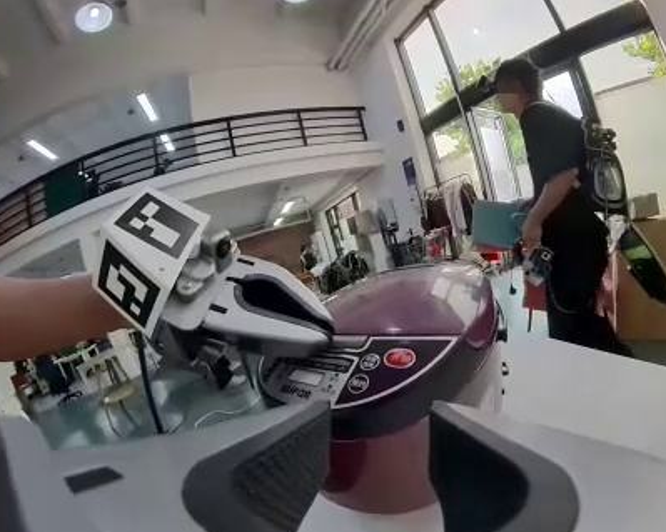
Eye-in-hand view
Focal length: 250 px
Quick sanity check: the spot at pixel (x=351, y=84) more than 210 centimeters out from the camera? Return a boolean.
true
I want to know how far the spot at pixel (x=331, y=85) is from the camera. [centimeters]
479.7 centimeters
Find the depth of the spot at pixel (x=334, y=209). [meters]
6.657 meters
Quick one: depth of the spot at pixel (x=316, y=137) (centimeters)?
472.9 centimeters
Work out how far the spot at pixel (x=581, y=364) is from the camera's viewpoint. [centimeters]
31.3 centimeters
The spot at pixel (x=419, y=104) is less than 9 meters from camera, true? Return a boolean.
true
